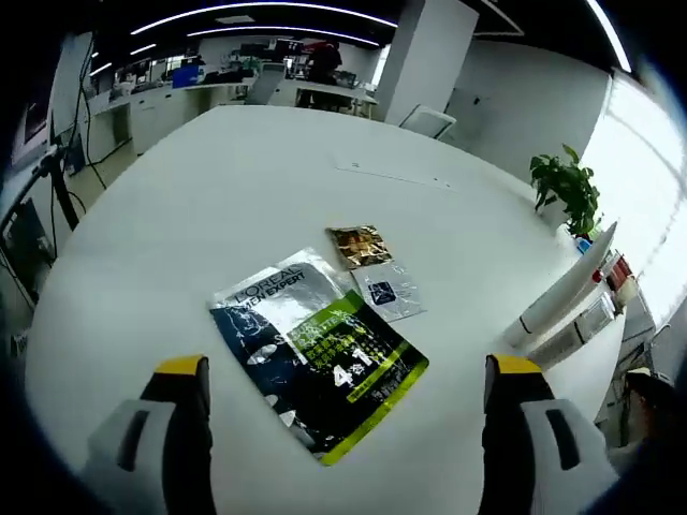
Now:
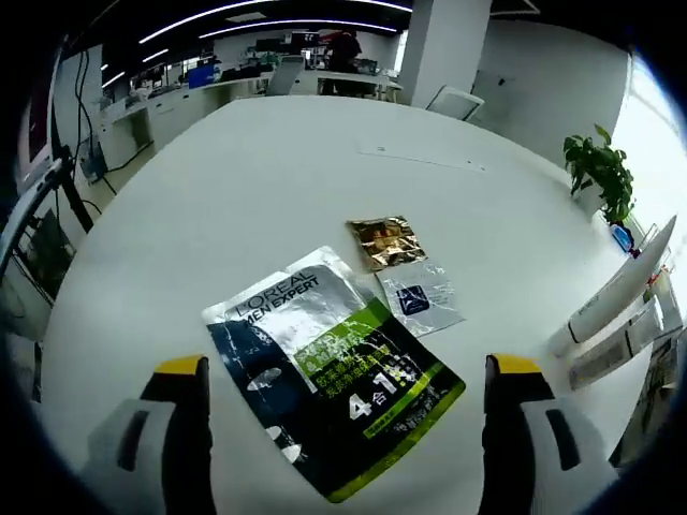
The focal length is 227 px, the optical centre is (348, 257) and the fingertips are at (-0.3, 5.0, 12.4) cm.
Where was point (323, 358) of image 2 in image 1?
[311, 336]
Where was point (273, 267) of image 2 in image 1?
[264, 263]
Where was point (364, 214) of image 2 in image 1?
[340, 222]
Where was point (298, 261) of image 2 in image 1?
[287, 259]
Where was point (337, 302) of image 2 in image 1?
[321, 292]
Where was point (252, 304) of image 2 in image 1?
[249, 292]
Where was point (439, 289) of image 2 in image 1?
[404, 285]
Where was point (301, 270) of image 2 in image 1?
[289, 266]
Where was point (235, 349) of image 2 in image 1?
[236, 330]
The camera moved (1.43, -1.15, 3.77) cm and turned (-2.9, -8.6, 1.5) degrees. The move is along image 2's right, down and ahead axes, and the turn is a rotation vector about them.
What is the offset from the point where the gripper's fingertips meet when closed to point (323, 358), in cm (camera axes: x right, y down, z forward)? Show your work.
In image 1: (311, 336)
Lens distortion: too large to triangulate
Depth by eye ≈ 13.4 cm
Right of the camera ≈ -1.6 cm
Down from the camera ≈ 6.5 cm
From the fingertips = (right, down, depth) − fingertips = (-1.6, 6.5, 13.4) − (-0.3, 5.0, 12.4) = (-1.3, 1.5, 1.0) cm
Would the fingertips close on that exact spot? maybe
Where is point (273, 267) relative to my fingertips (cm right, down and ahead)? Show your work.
In image 1: (264, 263)
Lens distortion: small
With the camera's turn undone = (264, 263) rotated by (2.9, 8.6, -1.5) degrees = (301, 253)
Parallax in x = 301 − 273 = 28 px
Pixels from centre = 301 − 348 = -47 px
Depth = (focal length × move right − pixels from centre × move ahead) ÷ parallax = (227 × 1.43 − (-47) × 3.77) ÷ 28 = (324.61 − (-177.19)) ÷ 28 = 501.8 ÷ 28 = 17.9 cm
Right of the camera ≈ -6.2 cm
Down from the camera ≈ 0.9 cm
From the fingertips = (right, down, depth) − fingertips = (-6.2, 0.9, 17.9) − (-0.3, 5.0, 12.4) = (-5.9, -4.1, 5.5) cm
Would the fingertips close on that exact spot? no
